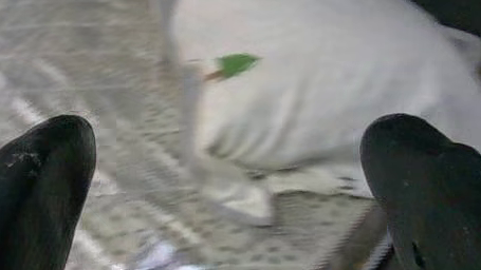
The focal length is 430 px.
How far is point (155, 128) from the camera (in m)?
0.56
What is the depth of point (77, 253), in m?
0.43
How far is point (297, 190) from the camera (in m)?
0.47
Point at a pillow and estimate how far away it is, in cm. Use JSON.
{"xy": [293, 49], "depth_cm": 45.7}
